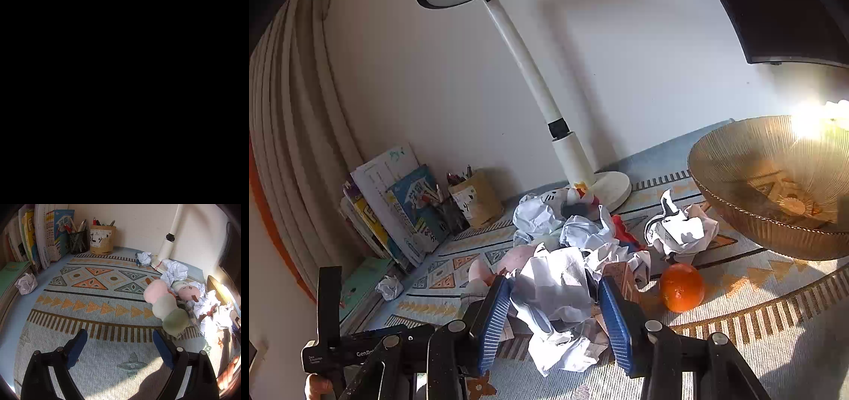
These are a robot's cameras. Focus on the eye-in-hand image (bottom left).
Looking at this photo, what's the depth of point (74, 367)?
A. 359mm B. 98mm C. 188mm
B

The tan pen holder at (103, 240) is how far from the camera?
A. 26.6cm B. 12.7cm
A

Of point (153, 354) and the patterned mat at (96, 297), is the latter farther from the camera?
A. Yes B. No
A

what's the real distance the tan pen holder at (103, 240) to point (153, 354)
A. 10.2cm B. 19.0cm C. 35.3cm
C

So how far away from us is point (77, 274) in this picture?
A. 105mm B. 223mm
B

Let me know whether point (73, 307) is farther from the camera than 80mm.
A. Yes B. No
A

